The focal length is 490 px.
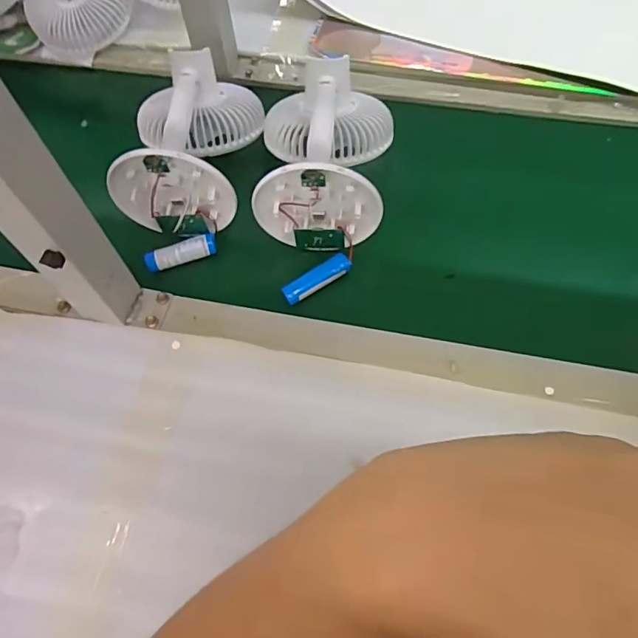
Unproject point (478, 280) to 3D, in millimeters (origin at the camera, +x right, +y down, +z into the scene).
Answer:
(215, -52, 661)

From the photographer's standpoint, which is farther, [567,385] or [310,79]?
[310,79]

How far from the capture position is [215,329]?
439mm

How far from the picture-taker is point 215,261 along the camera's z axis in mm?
494

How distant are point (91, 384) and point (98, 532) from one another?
0.406 ft

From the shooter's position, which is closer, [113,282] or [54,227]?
[54,227]

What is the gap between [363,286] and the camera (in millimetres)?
678

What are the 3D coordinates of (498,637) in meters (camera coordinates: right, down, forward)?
(0.046, 0.082, 0.127)

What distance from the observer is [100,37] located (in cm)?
61.0

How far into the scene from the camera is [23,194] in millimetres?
296

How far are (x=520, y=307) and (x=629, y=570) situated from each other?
1.791 ft

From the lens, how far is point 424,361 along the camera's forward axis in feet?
1.336

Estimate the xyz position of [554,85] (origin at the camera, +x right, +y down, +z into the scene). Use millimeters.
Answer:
(260, -259, 543)

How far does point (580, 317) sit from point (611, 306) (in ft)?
0.116

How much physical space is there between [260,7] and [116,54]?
0.920 feet

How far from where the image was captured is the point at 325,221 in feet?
1.461

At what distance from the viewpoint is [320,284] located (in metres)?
0.443

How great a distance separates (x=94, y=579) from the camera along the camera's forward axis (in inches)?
13.29

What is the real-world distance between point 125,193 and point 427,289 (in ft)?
1.331

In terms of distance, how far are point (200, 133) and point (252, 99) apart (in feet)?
0.272

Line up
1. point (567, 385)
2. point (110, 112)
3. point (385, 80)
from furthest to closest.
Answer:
1. point (110, 112)
2. point (385, 80)
3. point (567, 385)

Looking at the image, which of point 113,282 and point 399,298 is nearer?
point 113,282

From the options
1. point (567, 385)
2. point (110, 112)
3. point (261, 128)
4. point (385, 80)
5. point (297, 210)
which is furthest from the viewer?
point (110, 112)
